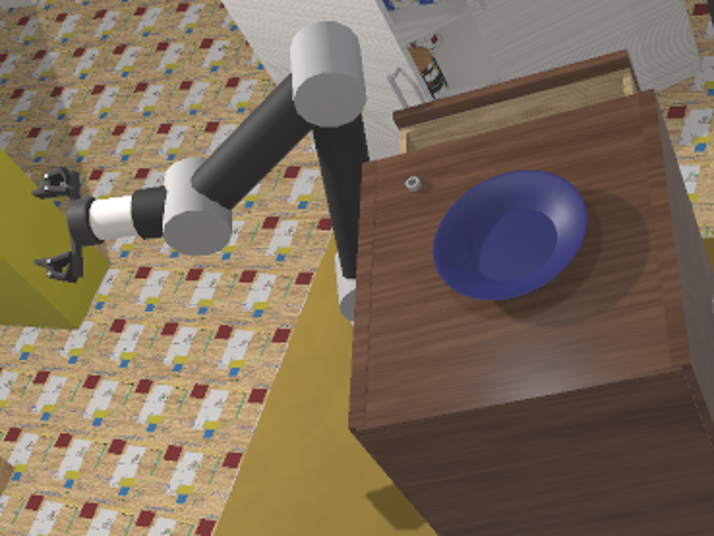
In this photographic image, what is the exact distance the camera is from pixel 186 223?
1426mm

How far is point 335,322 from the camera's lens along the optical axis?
1.75 m

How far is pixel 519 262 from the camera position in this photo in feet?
3.62

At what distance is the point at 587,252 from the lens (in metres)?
1.08

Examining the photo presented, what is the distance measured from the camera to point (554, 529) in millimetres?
1209

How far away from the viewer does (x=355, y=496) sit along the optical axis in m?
1.56
